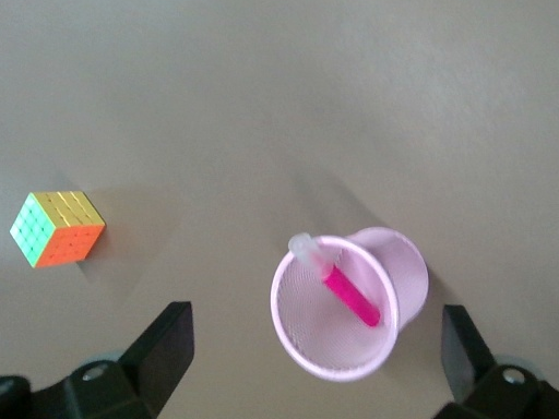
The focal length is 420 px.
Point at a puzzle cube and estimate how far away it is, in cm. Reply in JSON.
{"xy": [56, 228], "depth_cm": 44.3}
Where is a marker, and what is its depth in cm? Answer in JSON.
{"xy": [353, 295], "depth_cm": 30.7}
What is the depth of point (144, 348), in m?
0.118
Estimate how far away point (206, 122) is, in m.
0.433
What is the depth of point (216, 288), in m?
0.424
